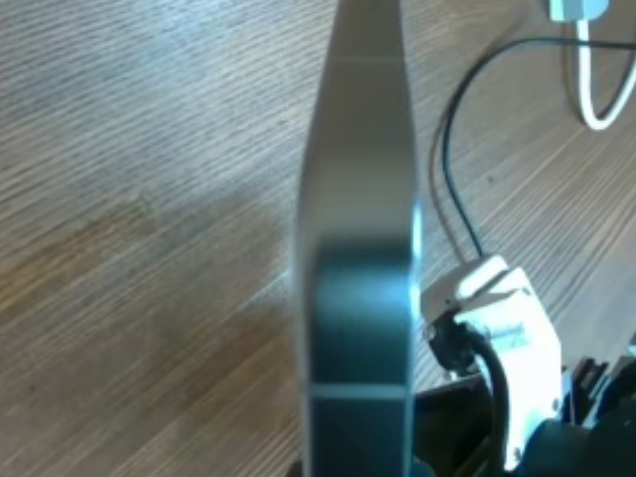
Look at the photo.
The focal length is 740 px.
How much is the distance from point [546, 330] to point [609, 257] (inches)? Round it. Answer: 15
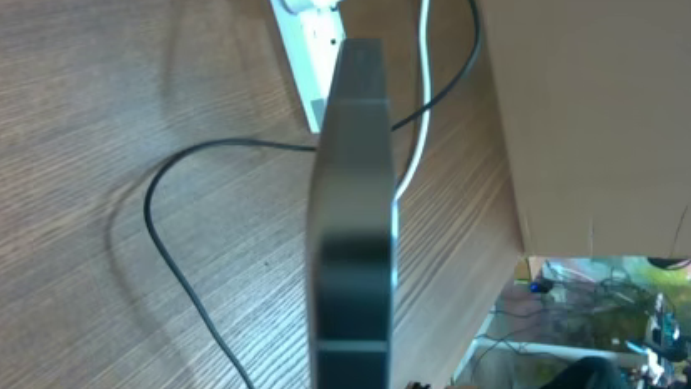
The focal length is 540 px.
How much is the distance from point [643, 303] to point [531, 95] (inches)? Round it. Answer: 74
